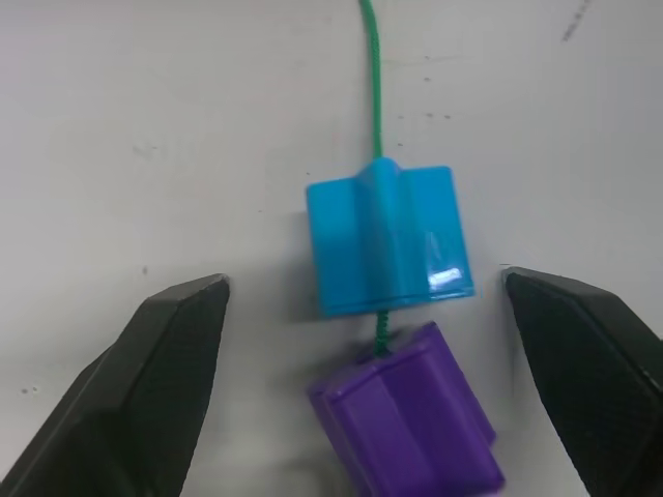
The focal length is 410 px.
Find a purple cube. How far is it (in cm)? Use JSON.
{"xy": [410, 425], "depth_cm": 7.7}
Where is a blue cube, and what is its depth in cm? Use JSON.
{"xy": [390, 237], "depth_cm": 8.2}
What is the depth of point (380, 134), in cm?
11.2
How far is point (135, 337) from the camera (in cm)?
6.6
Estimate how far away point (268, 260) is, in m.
0.106
